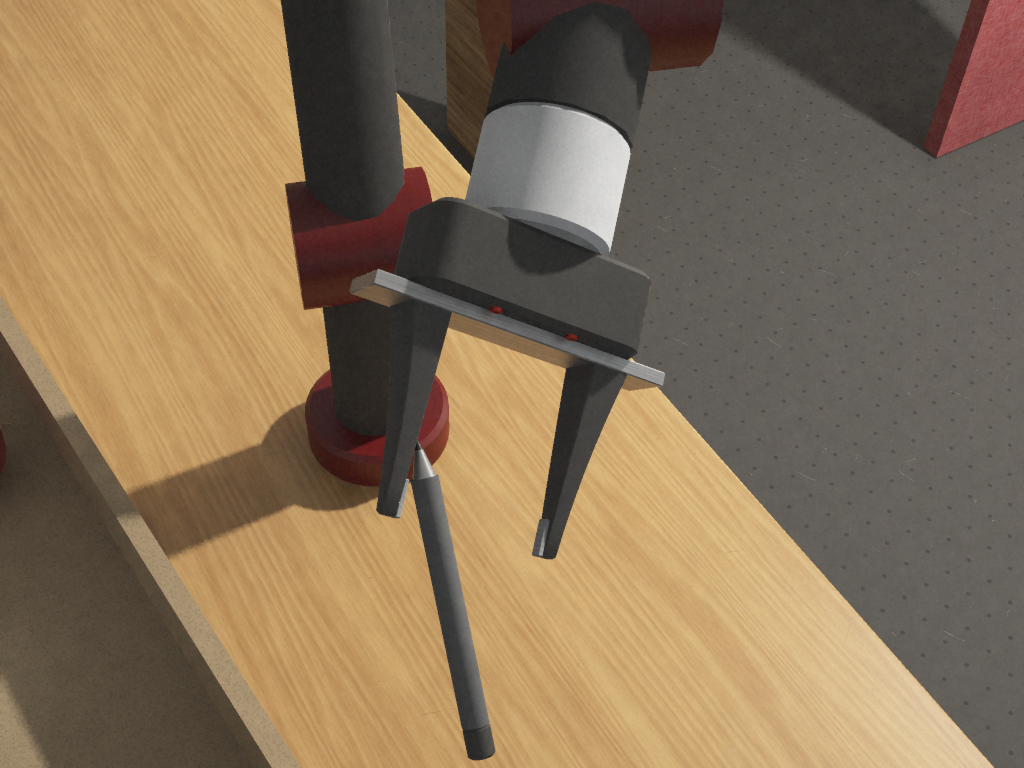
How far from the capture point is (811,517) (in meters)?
1.709

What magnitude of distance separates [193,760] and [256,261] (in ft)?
1.457

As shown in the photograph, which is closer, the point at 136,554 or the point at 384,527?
the point at 136,554

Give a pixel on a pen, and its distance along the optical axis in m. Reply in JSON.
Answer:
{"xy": [451, 608], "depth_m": 0.488}

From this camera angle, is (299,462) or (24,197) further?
(24,197)

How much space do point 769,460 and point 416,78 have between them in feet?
3.196

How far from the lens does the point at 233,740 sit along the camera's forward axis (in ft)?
2.697

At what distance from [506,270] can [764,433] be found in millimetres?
1355

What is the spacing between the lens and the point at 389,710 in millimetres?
841

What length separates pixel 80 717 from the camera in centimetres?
83.0

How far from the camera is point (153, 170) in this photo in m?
1.178

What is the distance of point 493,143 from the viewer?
1.679ft

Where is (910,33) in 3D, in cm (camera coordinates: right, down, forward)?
(73.1, -64.3, 242.5)

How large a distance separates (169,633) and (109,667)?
0.043 meters

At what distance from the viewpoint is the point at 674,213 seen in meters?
2.088

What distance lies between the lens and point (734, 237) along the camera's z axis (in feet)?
6.741

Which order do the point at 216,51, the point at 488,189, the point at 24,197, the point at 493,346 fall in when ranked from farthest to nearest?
the point at 216,51 → the point at 24,197 → the point at 493,346 → the point at 488,189

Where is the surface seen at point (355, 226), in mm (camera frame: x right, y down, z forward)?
(-95, -95, 799)
